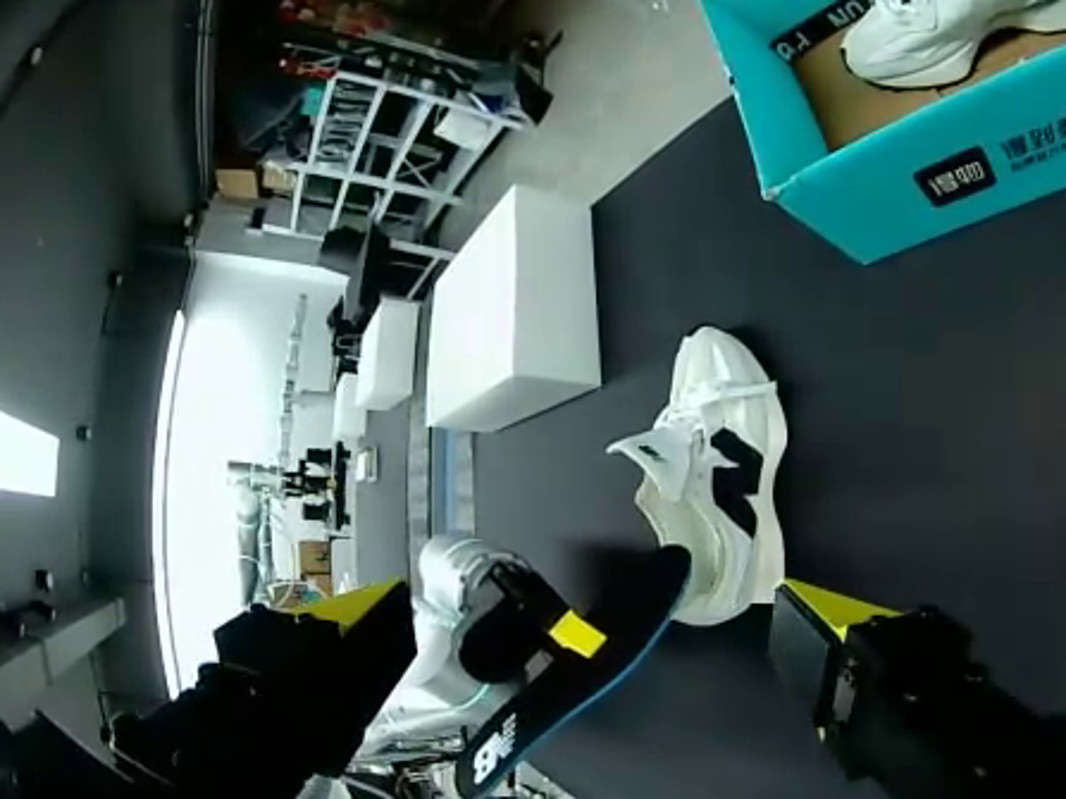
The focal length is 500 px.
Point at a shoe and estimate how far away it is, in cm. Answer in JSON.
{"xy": [709, 456], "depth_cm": 42.5}
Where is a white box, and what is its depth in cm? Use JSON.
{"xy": [513, 306], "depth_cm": 64.2}
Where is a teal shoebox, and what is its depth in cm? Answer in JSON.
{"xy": [943, 163], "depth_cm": 24.2}
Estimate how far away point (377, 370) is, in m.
1.61
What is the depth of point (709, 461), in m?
0.42
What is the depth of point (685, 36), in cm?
177.7
